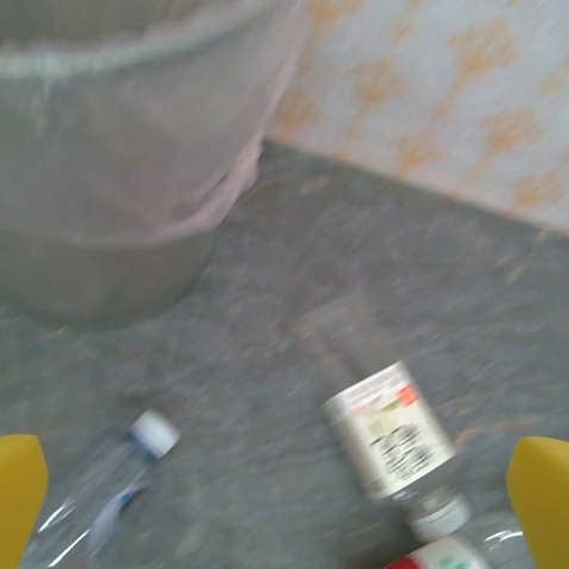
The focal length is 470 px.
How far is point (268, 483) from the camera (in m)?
0.36
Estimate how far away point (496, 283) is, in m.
0.49
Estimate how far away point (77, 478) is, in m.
0.34
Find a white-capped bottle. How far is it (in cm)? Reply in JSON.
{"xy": [403, 456], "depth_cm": 34.3}
